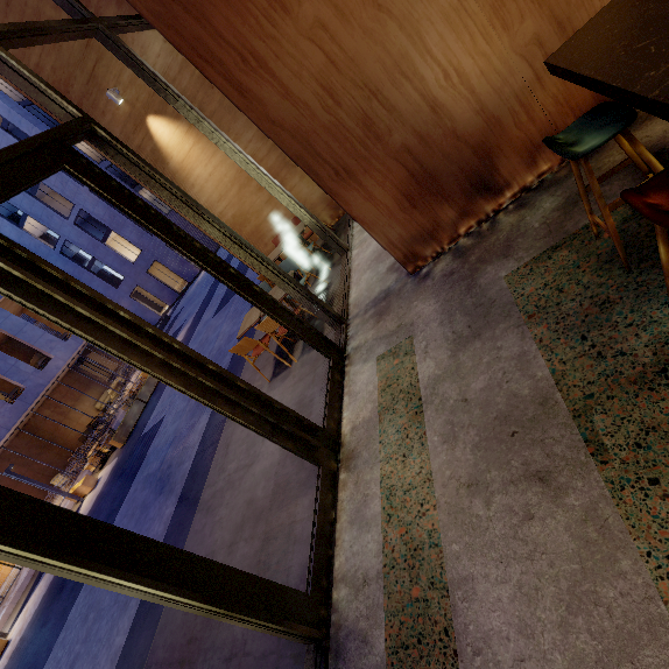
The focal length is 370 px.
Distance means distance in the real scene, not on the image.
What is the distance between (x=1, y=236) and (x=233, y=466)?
154 inches

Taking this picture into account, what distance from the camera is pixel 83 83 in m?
6.87

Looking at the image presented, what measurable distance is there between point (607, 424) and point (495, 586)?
42.3 inches

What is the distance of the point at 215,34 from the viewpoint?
3.13m

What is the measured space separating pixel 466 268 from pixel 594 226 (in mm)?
1217

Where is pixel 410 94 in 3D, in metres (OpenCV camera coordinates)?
(0.68, -2.13, 3.35)

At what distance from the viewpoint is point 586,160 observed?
86.0 inches

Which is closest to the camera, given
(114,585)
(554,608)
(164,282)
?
(554,608)

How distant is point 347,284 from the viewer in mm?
5786

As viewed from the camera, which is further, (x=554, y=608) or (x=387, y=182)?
(x=387, y=182)

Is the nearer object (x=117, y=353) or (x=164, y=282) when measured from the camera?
(x=117, y=353)

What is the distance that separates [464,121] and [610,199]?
1.41 m

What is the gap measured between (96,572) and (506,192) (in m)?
4.47

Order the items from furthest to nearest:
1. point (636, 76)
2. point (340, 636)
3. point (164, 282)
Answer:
point (164, 282)
point (340, 636)
point (636, 76)

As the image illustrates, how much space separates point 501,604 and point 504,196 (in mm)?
3530

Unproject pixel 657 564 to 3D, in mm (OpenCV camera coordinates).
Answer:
(1391, 992, 1648)

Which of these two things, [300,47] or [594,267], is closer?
[594,267]

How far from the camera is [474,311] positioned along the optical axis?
134 inches

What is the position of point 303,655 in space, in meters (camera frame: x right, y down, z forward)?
(-0.23, 2.31, 2.68)

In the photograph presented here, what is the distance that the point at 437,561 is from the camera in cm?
236

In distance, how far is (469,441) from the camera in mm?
2679

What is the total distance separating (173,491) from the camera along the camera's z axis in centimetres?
767

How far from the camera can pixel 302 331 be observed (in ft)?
14.2
